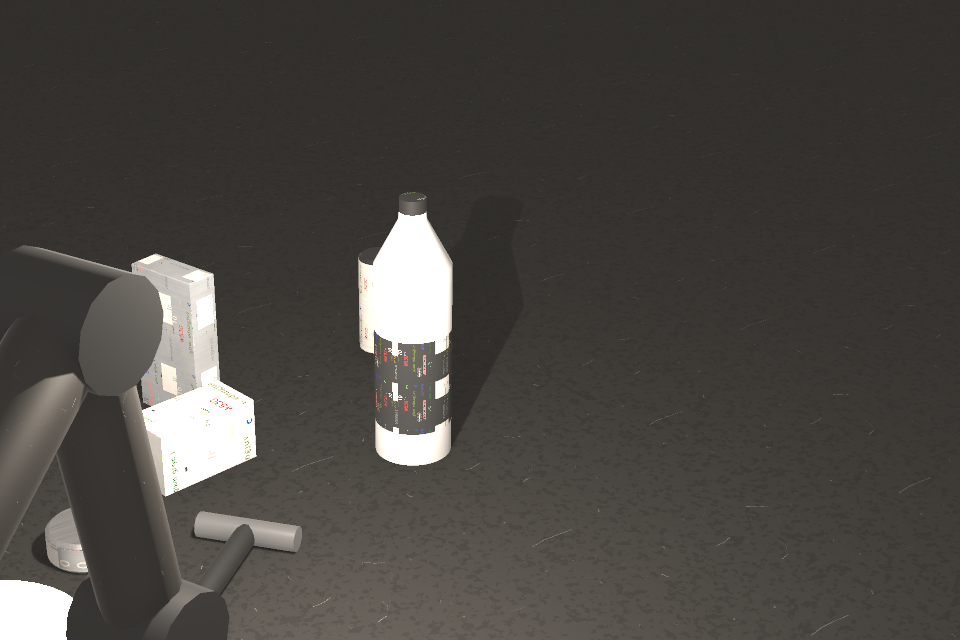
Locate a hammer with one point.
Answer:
(240, 543)

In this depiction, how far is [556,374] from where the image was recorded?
2071 mm

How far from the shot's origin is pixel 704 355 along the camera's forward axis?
83.72 inches

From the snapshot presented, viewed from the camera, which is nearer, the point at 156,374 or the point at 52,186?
the point at 156,374

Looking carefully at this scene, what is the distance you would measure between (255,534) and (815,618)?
0.575m

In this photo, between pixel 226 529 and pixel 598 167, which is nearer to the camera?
pixel 226 529

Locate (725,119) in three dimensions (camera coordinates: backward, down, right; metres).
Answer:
(-3.008, -0.370, 0.453)

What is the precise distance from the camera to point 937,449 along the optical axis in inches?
75.32

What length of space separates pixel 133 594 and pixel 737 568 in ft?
2.185

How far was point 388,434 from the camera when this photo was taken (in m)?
1.854

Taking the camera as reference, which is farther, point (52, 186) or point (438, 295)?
point (52, 186)

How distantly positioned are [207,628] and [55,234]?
1.244 metres

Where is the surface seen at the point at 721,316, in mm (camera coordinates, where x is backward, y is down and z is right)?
(-2235, -5, 332)

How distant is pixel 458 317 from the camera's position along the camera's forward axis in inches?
87.39

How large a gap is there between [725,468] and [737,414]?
13.3cm

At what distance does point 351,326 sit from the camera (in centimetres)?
218.9

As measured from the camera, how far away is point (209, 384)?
1872mm

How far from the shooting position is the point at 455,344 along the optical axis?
214.5 centimetres
